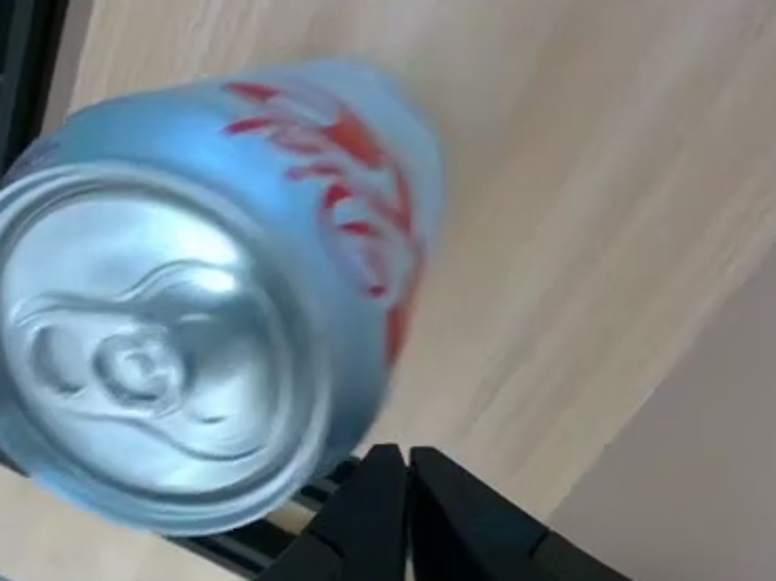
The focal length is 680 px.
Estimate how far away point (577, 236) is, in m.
0.175
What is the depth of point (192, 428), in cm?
10.4
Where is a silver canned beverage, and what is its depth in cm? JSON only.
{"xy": [196, 245], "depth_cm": 9.4}
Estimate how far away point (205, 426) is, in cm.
10.3
